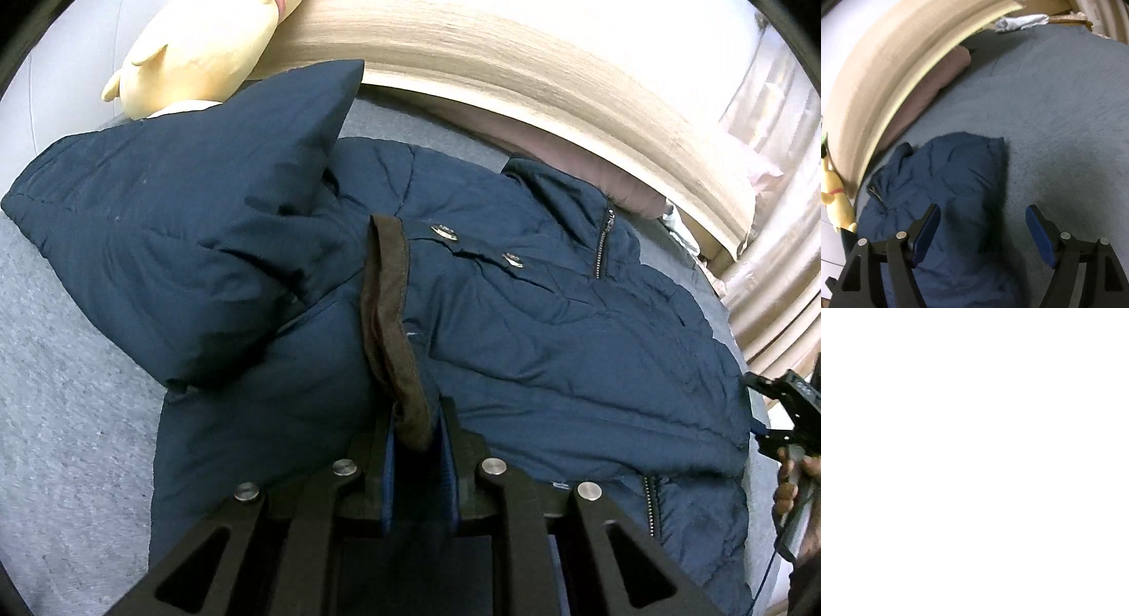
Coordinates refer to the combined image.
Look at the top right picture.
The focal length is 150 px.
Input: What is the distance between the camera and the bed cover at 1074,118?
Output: 0.14 m.
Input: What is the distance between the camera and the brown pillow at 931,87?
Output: 0.38 m.
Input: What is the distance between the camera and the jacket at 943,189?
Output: 0.16 m.
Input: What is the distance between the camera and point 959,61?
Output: 0.35 m.
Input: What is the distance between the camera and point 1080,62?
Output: 0.18 m.
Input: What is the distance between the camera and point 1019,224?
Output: 0.12 m.
